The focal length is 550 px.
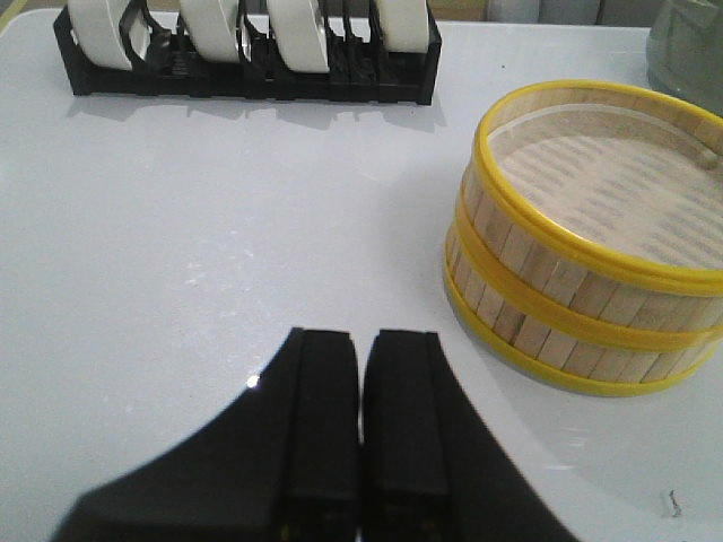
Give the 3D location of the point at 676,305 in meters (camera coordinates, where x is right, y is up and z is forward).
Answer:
(0.183, -0.035, 0.326)

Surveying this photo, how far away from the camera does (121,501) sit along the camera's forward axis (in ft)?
0.212

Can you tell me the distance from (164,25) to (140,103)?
18.4 cm

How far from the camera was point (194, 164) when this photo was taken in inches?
21.60

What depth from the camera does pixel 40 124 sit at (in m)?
0.575

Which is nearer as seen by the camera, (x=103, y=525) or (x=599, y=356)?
(x=103, y=525)

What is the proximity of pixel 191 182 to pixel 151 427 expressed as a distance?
24.8 centimetres

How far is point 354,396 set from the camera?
0.300 ft

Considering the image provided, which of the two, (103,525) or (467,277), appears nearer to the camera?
(103,525)

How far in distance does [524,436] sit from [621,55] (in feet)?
2.078

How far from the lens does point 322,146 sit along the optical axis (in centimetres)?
58.7

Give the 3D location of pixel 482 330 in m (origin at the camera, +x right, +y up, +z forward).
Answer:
(0.090, -0.063, 0.415)

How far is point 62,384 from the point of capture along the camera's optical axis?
1.217ft

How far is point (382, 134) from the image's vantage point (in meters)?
0.611

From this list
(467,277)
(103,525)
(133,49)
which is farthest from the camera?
(133,49)

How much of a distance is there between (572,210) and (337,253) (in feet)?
0.631

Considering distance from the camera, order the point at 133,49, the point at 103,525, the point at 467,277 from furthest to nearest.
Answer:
the point at 133,49, the point at 467,277, the point at 103,525

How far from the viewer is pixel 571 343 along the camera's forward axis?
36.9cm

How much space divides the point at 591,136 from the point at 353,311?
0.799 feet

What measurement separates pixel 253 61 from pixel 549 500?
52.4cm

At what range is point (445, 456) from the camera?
79 mm

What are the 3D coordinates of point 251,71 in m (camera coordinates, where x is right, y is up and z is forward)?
(-0.124, 0.195, 0.623)

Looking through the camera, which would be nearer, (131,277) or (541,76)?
(131,277)
